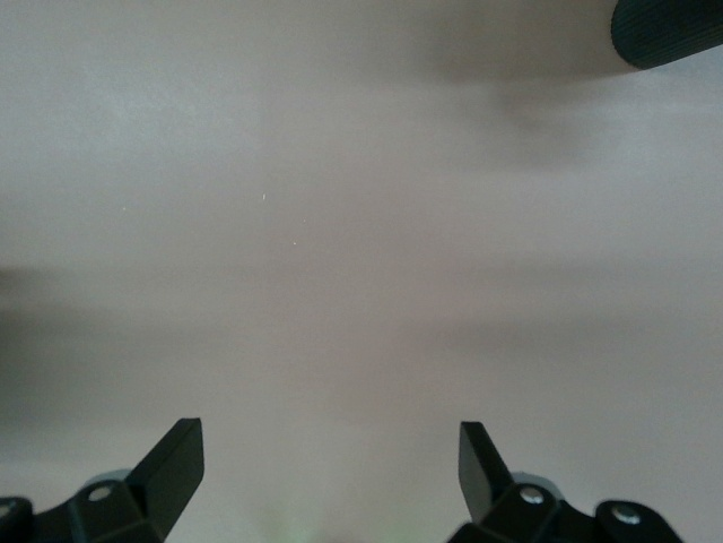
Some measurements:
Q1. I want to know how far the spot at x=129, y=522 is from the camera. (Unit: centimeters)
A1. 10.0 cm

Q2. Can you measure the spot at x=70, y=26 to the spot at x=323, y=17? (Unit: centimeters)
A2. 28.4 cm

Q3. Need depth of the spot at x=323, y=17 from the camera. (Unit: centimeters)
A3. 48.6 cm

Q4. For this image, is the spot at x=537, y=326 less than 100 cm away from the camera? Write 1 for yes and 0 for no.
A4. 1

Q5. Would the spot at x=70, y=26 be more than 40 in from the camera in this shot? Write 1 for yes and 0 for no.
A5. 0

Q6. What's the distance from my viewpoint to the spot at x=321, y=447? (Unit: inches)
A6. 24.1 in

